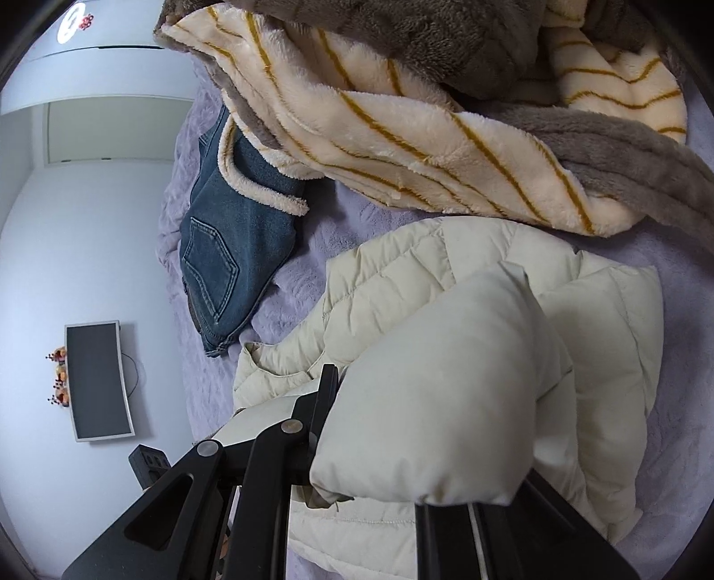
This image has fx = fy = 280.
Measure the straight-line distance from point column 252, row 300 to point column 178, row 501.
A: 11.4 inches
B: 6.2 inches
A: 11.4 inches
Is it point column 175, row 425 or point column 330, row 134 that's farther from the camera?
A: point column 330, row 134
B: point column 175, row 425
B: point column 175, row 425
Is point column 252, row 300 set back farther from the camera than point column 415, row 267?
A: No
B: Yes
B: Yes
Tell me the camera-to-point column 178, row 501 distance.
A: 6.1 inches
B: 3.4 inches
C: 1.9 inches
C: 1.9 inches
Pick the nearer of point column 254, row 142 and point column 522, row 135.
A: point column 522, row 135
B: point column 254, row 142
A: point column 522, row 135
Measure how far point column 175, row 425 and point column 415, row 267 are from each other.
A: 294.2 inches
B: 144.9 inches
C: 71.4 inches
C: 71.4 inches
